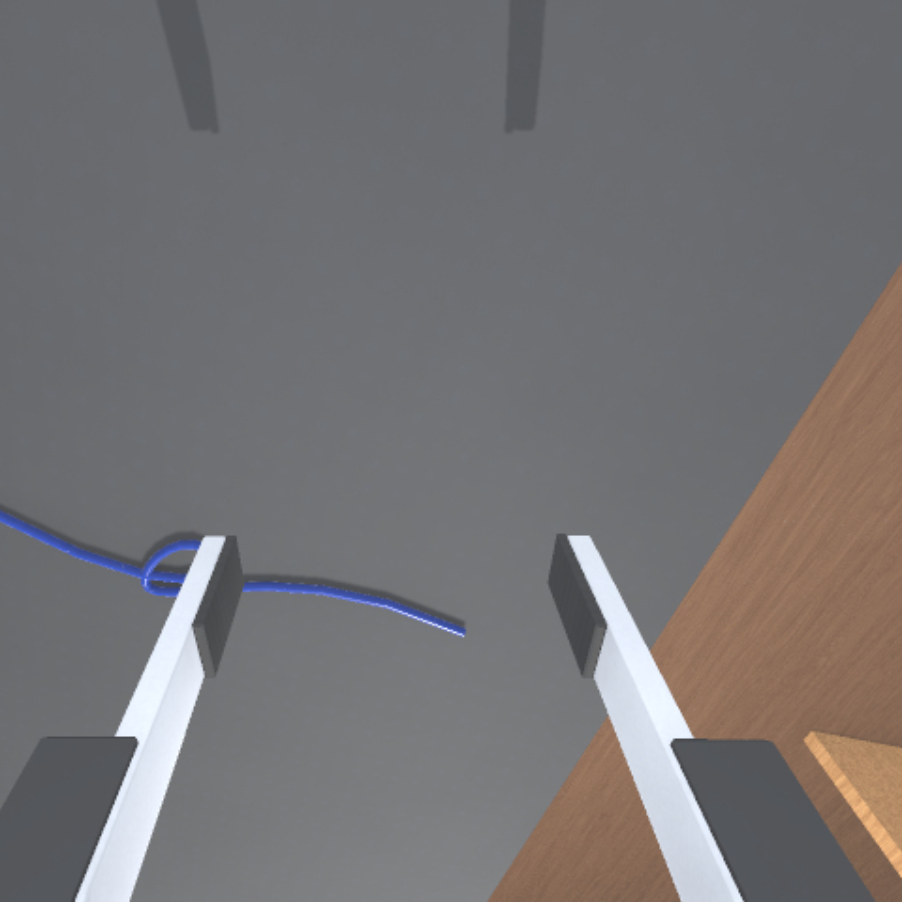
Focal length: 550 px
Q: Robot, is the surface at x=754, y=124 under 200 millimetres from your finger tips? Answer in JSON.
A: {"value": true}
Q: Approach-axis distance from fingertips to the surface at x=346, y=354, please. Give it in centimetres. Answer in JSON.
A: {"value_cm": 8.3}
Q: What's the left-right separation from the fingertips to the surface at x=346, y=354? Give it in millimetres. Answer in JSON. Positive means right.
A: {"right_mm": -17}
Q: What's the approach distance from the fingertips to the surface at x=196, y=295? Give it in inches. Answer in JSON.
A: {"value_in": 3.3}
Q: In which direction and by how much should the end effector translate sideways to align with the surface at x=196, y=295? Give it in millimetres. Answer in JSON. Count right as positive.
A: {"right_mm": -68}
